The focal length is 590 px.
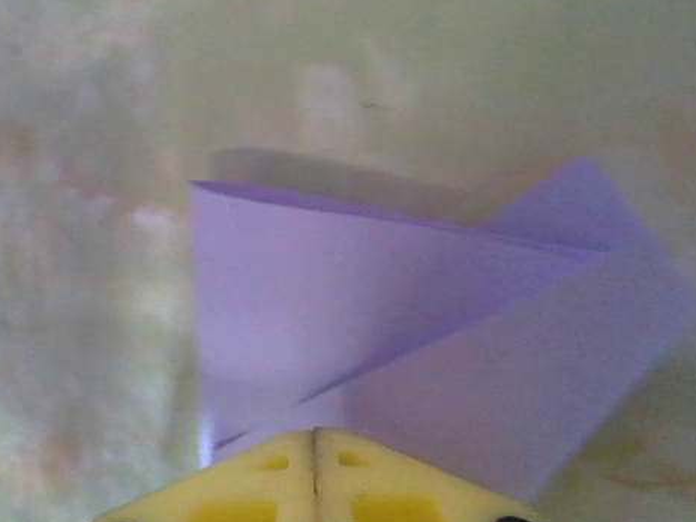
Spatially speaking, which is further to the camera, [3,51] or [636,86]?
[3,51]

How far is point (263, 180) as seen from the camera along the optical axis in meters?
0.111

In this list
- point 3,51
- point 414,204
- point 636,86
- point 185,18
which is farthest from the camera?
point 3,51

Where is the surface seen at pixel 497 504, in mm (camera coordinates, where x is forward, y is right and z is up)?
(69, 17, -28)

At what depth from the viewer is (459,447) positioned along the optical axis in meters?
0.096

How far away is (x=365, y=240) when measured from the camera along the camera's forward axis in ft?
0.317

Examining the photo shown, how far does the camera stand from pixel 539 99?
78mm

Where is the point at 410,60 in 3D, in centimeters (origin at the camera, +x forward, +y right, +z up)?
(8.7, 0.9, 3.0)

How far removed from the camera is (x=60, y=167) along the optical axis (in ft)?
0.507

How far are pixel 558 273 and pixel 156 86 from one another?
91 millimetres

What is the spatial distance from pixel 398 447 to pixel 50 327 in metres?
0.129

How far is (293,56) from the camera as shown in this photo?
0.328ft

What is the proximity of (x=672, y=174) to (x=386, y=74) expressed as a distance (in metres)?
0.042

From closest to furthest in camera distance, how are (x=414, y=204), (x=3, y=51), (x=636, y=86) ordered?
(x=636, y=86) → (x=414, y=204) → (x=3, y=51)

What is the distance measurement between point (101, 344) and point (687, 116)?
0.149 m

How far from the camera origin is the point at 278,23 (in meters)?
0.100

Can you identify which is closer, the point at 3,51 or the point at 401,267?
the point at 401,267

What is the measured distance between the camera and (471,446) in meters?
0.095

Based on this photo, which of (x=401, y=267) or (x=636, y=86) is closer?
(x=636, y=86)

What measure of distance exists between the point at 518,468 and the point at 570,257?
0.035m

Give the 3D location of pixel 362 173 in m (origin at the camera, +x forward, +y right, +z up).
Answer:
(0.097, 0.002, 0.015)

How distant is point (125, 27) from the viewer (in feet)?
0.412

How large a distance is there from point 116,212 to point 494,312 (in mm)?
99
